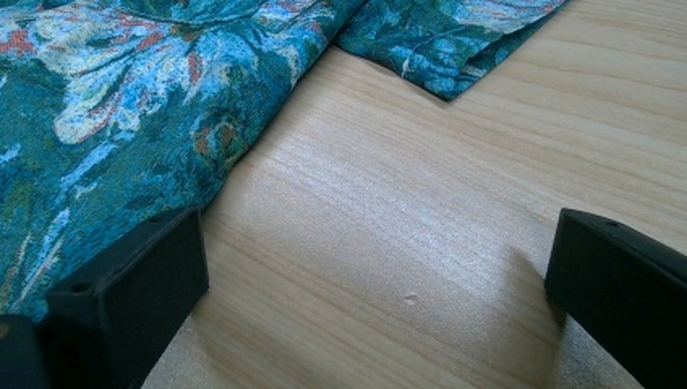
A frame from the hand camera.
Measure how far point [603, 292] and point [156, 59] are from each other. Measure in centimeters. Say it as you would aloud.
fourteen centimetres

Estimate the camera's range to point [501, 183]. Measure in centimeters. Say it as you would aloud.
eleven centimetres

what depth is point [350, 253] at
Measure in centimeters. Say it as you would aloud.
ten centimetres

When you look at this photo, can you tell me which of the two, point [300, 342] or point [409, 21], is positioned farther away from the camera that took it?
point [409, 21]

